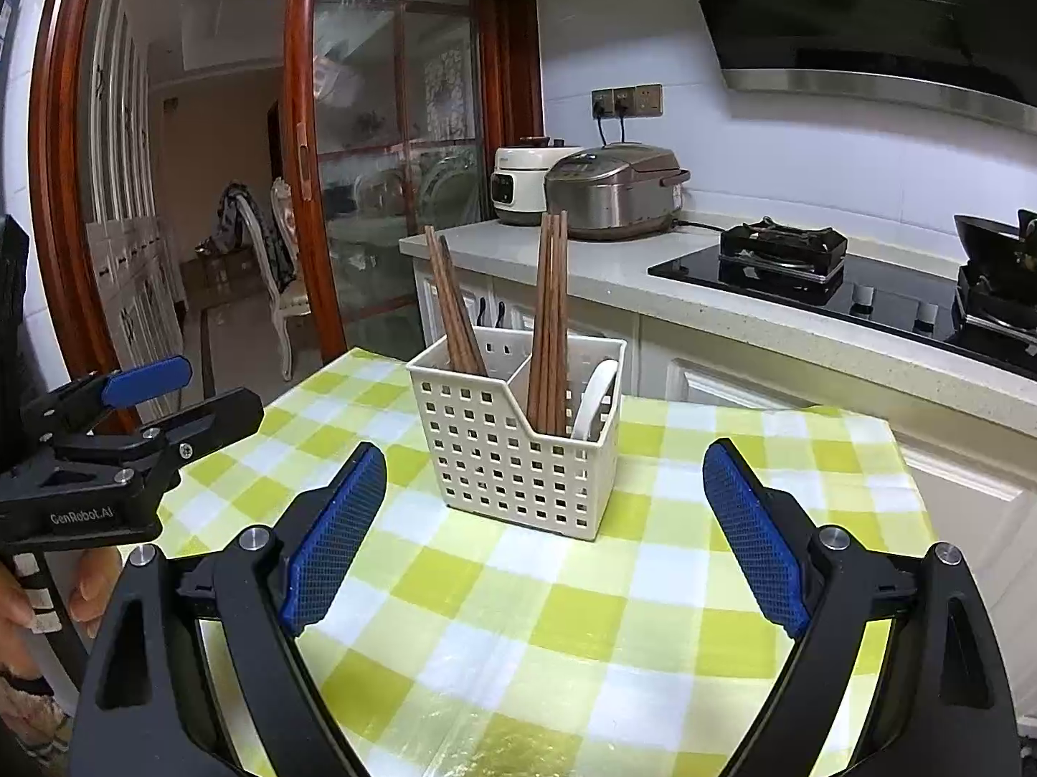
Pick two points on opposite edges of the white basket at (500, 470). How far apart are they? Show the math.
Actual size ≈ 16.0 cm
Edges: (503, 519), (518, 331)
Size in pixels = √((518 - 503)² + (519 - 331)²) = 189 px
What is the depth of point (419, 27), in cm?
116.5
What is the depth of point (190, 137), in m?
3.427
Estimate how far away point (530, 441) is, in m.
0.305
